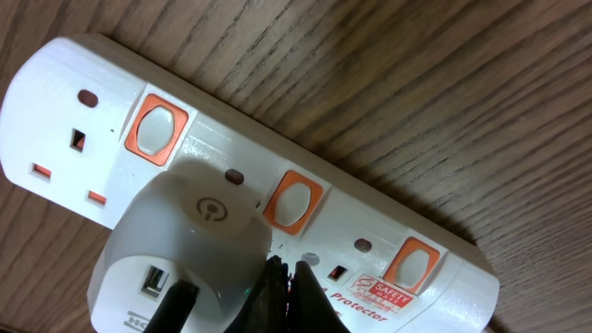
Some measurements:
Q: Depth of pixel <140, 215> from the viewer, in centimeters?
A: About 8cm from the camera.
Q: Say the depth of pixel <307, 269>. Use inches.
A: Its depth is about 3in.
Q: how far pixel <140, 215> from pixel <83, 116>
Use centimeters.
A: It's about 5cm.
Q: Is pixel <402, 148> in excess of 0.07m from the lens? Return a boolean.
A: True
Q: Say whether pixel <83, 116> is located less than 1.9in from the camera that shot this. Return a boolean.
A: False
